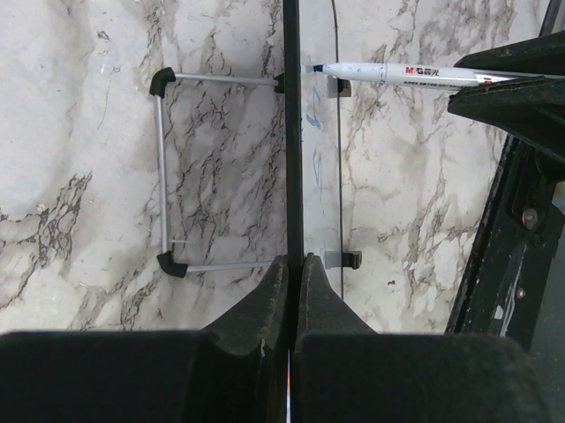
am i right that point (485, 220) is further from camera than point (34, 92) Yes.
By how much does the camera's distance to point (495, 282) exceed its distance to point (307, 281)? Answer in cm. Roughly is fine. 33
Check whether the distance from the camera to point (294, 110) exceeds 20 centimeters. No.
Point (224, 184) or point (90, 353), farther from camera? point (224, 184)
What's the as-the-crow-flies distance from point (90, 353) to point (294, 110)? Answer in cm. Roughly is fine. 11
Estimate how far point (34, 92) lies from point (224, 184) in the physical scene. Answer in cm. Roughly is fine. 14
